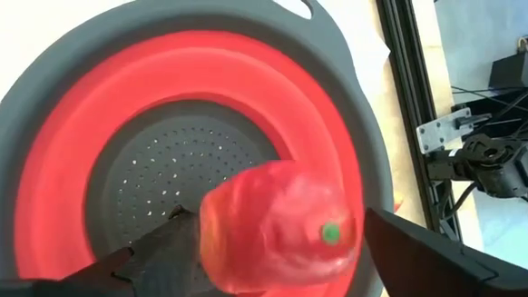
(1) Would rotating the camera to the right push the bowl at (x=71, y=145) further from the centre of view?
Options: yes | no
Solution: yes
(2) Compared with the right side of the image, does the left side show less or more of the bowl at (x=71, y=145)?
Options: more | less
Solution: more
